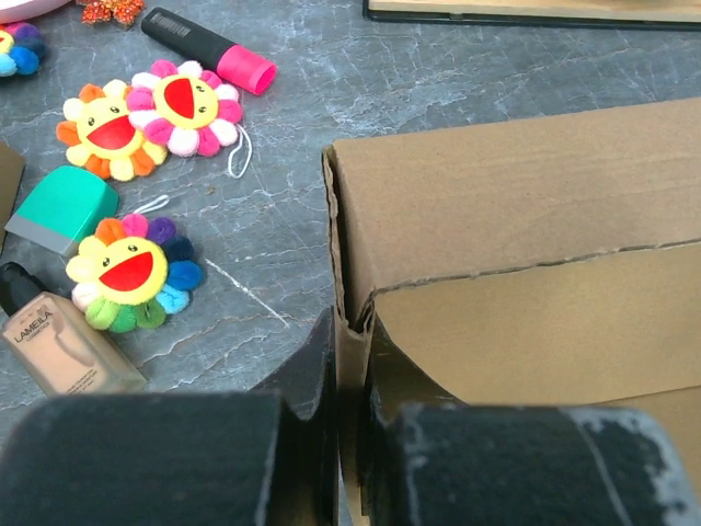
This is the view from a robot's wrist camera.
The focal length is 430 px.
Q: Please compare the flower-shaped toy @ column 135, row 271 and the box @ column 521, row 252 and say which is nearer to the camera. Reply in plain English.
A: The nearer one is the box.
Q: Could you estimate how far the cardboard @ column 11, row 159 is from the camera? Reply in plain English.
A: It's roughly 26.8 centimeters from the lens.
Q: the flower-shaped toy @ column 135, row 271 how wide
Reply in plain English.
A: Looks like 6.3 centimeters.
